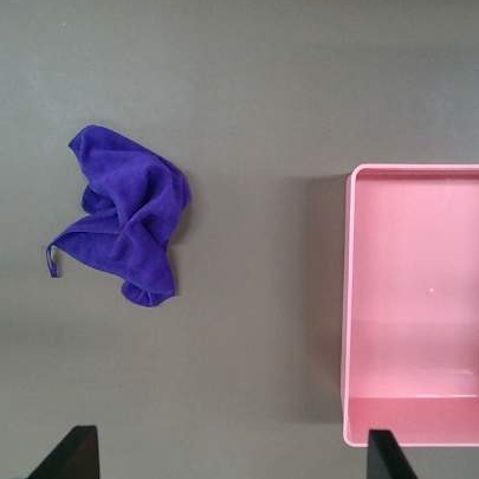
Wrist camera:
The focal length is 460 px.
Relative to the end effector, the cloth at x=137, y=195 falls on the left.
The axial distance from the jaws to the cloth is 38.8 cm.
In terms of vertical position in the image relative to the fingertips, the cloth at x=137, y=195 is further up.
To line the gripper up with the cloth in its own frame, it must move 10.5 cm up.
